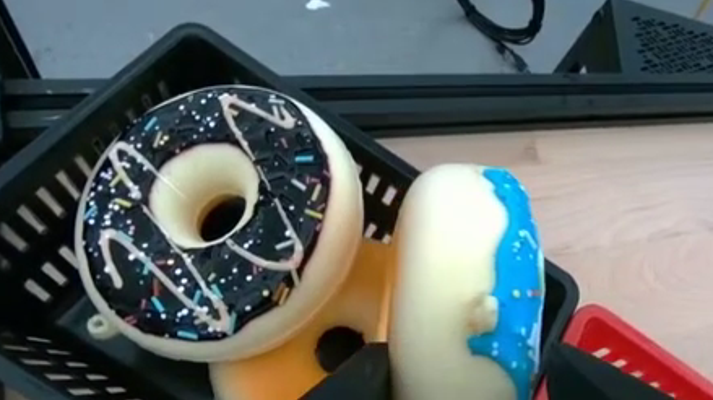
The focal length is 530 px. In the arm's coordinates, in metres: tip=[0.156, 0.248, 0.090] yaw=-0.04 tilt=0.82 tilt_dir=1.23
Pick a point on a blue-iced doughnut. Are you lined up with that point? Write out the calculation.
Blue-iced doughnut: at (463, 337)
Spot straight below the gripper: (467, 361)
Offset right in the picture ≈ -0.008 m
Offset up in the picture ≈ 0.000 m
Picture right, in the arm's axes = (cos(yaw), sin(yaw)) = (cos(-0.04), sin(-0.04)) = (0.999, -0.040)
Picture up, in the arm's axes = (-sin(yaw), cos(yaw)) = (0.040, 0.999)
Move = offset right × picture right + offset up × picture up = -0.008 × (0.999, -0.040) + 0.000 × (0.040, 0.999) = (-0.008, 0.000) m
Target = tip + move = (0.156, 0.248) + (-0.008, 0.000) = (0.148, 0.248) m
Distance to move = √((-0.008)² + 0.000²) = 0.008 m
Lined up (within 0.02 m)? 0.008 < 0.02, so yes
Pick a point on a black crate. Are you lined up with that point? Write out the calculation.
Black crate: at (8, 280)
Spot straight below the gripper: (467, 361)
Offset right in the picture ≈ -0.113 m
Offset up in the picture ≈ 0.031 m
Picture right, in the arm's axes = (cos(yaw), sin(yaw)) = (cos(-0.04), sin(-0.04)) = (0.999, -0.040)
Picture up, in the arm's axes = (-sin(yaw), cos(yaw)) = (0.040, 0.999)
Move = offset right × picture right + offset up × picture up = -0.113 × (0.999, -0.040) + 0.031 × (0.040, 0.999) = (-0.112, 0.035) m
Target = tip + move = (0.156, 0.248) + (-0.112, 0.035) = (0.044, 0.283) m
Distance to move = √((-0.112)² + 0.035²) = 0.117 m
Lined up (within 0.02 m)? 0.117 ≥ 0.02, so no
